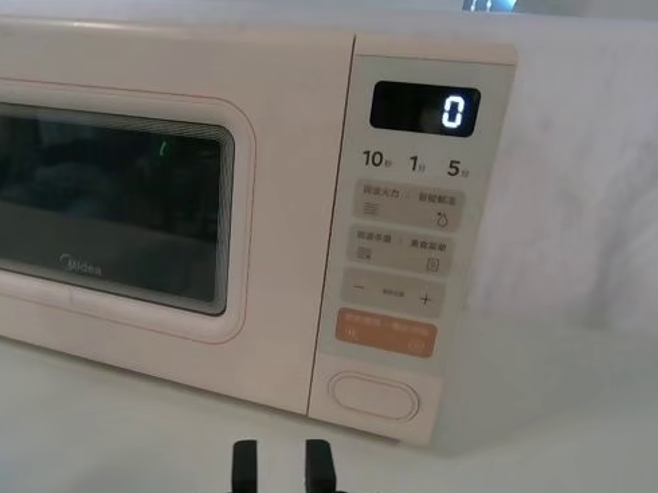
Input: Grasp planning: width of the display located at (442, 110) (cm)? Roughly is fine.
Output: 2
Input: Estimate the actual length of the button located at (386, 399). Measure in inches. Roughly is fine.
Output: 2
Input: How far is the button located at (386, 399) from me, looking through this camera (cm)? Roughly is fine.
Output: 33
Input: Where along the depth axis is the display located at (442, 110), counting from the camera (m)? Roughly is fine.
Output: 0.27
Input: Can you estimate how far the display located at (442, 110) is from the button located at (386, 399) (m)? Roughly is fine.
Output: 0.18
